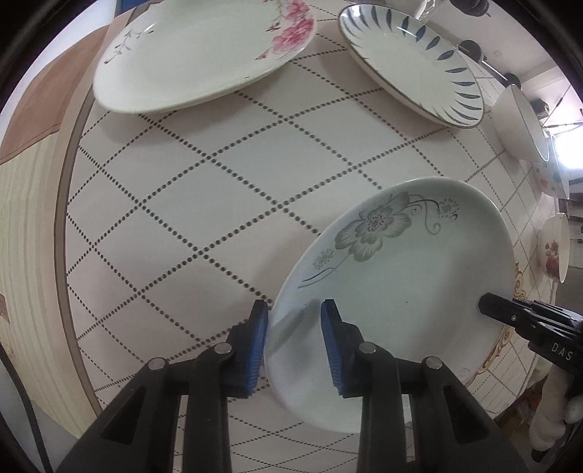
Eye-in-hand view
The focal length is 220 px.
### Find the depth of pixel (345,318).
12.6 cm

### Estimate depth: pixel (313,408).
11.2 cm

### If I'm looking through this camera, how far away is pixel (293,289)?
10.6 cm

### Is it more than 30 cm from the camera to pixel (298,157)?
No

